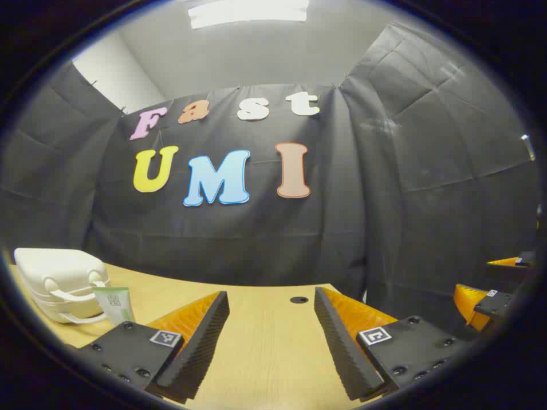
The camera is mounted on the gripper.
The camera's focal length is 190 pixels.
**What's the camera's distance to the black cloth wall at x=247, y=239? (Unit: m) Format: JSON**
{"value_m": 0.921}

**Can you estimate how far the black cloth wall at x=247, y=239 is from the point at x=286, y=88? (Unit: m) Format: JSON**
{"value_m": 1.258}

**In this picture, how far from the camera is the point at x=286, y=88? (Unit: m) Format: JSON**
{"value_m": 1.118}

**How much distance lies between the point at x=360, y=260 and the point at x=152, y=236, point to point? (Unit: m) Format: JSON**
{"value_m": 1.227}

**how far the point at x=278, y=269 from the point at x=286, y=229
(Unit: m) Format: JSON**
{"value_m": 0.251}

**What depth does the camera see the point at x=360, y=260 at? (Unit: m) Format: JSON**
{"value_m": 0.916}

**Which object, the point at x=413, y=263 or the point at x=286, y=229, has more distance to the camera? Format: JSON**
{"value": "point at x=286, y=229"}

